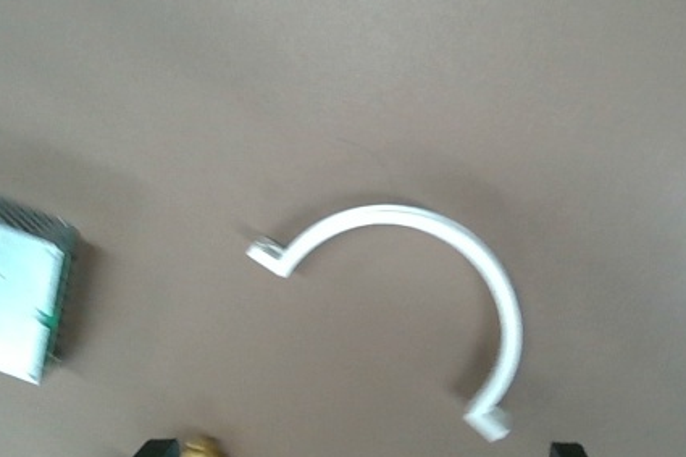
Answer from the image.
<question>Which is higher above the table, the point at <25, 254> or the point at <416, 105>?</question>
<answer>The point at <25, 254> is higher.</answer>
